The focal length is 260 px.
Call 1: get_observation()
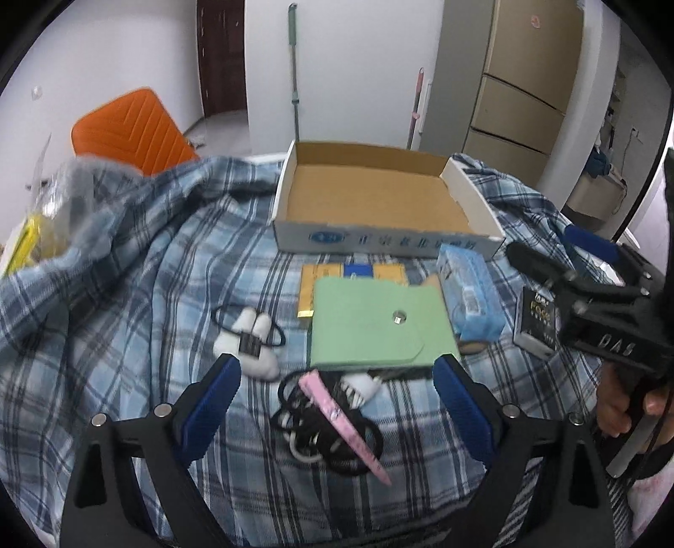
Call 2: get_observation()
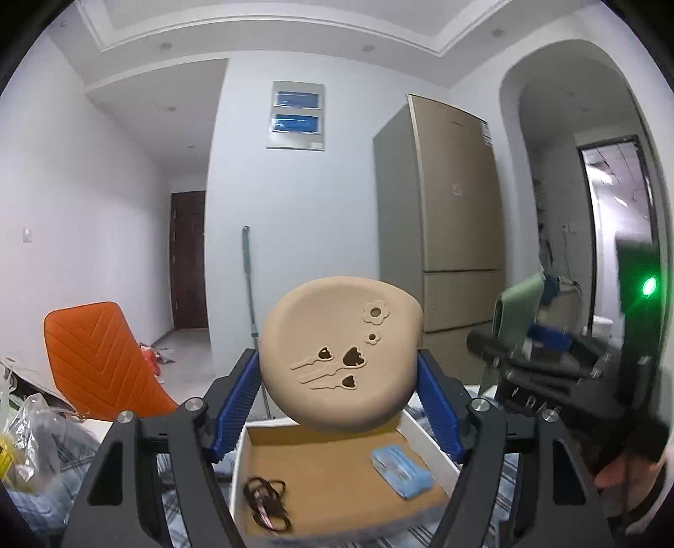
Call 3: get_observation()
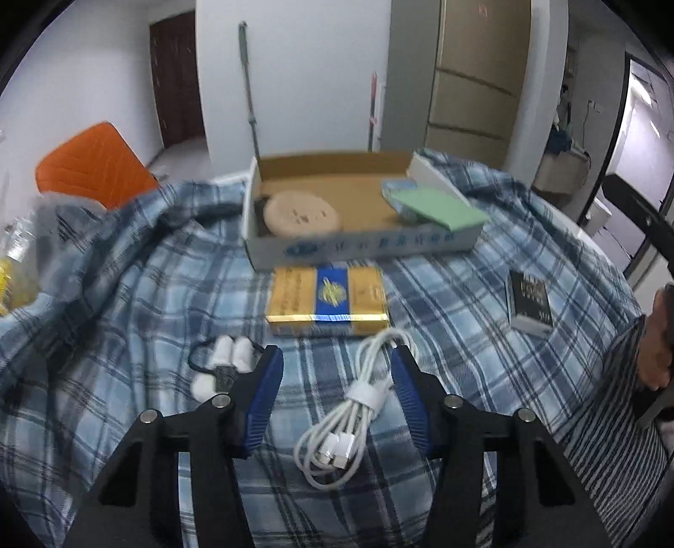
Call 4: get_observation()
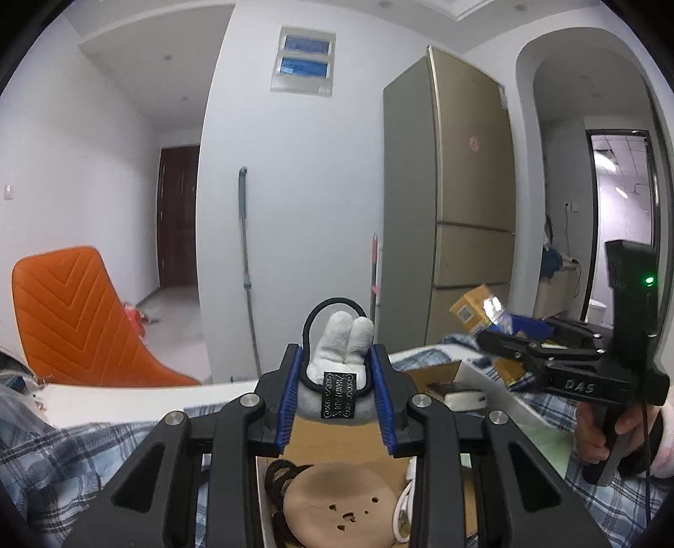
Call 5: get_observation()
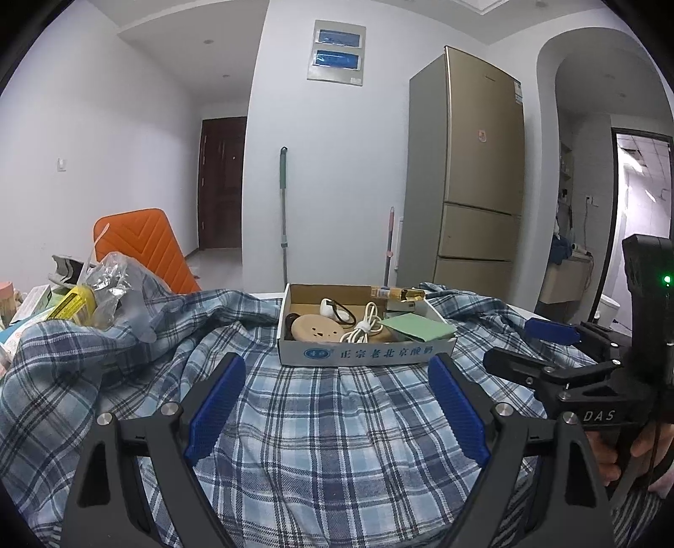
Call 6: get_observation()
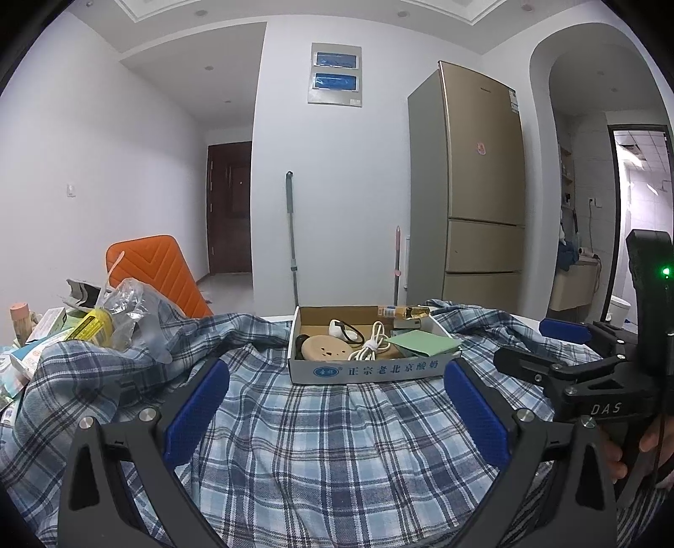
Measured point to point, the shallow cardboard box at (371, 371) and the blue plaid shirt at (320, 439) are 117 mm apart.
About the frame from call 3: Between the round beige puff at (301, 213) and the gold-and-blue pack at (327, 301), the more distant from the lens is the round beige puff.
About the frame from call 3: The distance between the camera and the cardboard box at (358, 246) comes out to 228 mm.
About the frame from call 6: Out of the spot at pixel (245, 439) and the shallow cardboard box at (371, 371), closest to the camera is the spot at pixel (245, 439).
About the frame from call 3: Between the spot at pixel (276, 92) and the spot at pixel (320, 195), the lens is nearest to the spot at pixel (320, 195).
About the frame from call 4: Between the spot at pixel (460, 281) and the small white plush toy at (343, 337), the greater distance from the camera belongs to the spot at pixel (460, 281).
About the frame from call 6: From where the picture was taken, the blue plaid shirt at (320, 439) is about 231 mm away.
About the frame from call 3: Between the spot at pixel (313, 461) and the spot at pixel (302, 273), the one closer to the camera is the spot at pixel (313, 461).
